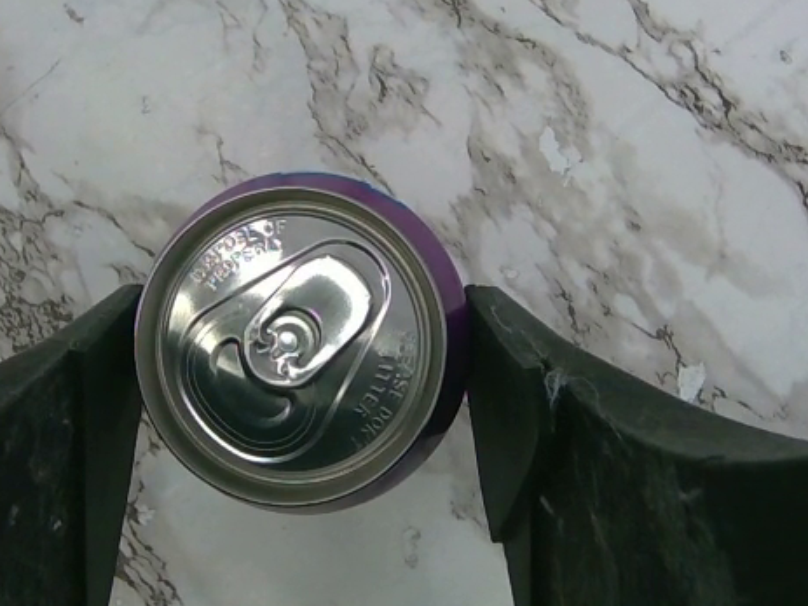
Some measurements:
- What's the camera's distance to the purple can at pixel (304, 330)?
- 4.6in.
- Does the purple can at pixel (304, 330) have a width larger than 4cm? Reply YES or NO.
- YES.
